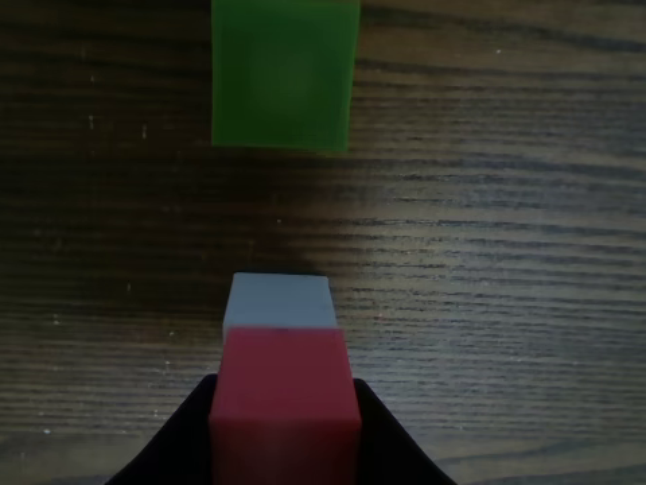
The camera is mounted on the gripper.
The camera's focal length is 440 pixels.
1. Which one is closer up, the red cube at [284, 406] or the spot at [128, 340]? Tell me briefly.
The closer one is the red cube at [284, 406].
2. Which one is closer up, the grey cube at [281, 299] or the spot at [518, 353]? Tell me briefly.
The closer one is the grey cube at [281, 299].
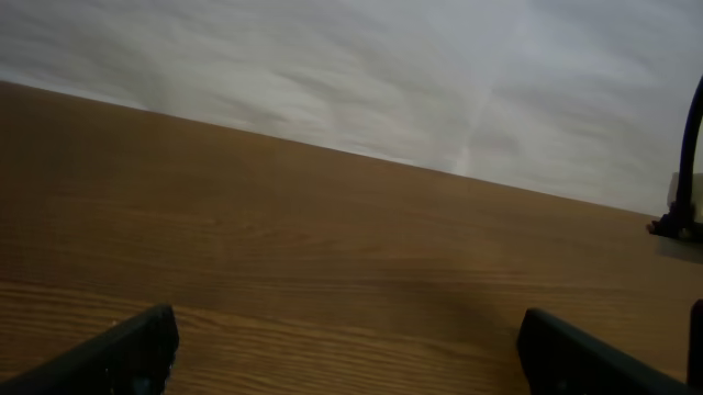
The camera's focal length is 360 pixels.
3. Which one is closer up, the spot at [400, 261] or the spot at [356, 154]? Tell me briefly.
The closer one is the spot at [400, 261].
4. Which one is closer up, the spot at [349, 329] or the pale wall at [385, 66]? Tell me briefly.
The closer one is the spot at [349, 329].
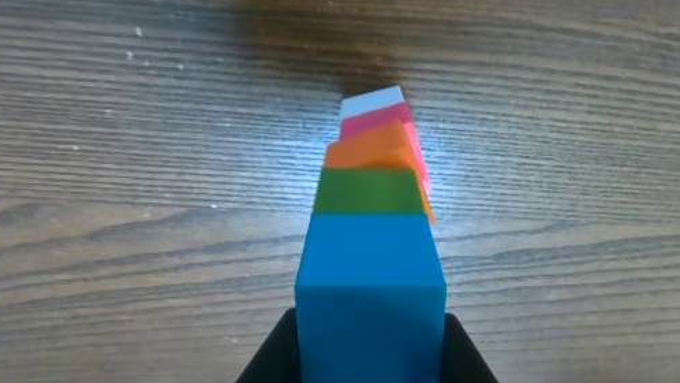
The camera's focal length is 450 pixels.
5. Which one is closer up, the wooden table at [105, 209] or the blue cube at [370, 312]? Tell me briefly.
The closer one is the blue cube.
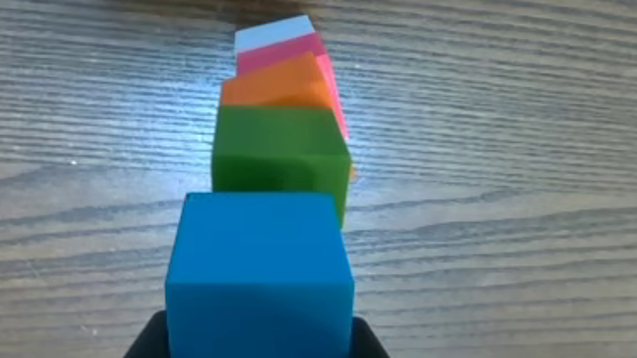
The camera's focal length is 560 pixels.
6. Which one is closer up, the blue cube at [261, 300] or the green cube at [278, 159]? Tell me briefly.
The closer one is the blue cube.
